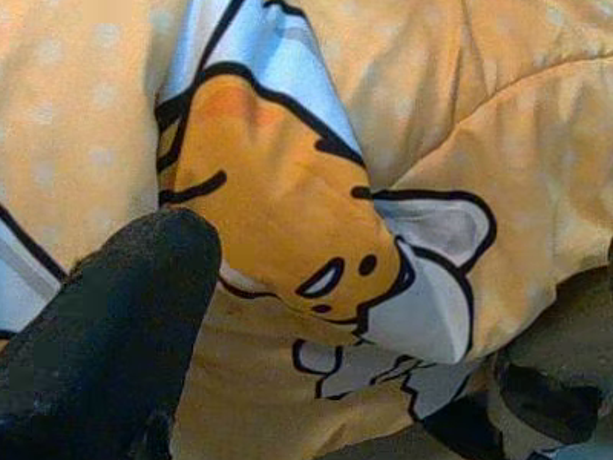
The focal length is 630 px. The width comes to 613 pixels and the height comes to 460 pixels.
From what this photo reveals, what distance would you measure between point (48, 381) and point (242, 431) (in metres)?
0.425

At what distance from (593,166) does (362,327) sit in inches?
6.43

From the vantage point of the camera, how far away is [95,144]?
11.12 inches

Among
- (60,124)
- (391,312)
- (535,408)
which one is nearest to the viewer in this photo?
(60,124)

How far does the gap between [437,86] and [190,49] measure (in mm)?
126

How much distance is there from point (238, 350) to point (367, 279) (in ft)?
0.447

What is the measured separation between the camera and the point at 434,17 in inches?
12.96

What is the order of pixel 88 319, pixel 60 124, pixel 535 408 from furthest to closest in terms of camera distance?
pixel 535 408 > pixel 60 124 > pixel 88 319

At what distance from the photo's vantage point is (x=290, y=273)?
306 mm

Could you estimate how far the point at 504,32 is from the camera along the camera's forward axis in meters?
0.332

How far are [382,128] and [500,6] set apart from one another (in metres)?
0.100

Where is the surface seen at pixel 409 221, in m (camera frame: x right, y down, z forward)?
(0.058, -0.004, 0.350)

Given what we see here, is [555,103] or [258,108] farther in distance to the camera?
[555,103]

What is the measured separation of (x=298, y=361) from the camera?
44.5cm

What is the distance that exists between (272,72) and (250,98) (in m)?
0.018

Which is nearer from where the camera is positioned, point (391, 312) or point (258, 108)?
point (258, 108)

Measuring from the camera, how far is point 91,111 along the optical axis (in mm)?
281

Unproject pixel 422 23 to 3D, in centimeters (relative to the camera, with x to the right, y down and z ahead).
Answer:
(6.1, -10.9, 32.7)

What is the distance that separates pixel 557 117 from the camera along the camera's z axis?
13.18 inches

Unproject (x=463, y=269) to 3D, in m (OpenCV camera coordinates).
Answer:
(0.089, 0.023, 0.356)

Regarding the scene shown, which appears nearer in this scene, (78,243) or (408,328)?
(78,243)

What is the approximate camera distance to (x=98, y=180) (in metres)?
0.286

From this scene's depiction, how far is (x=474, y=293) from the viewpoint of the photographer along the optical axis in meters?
0.361
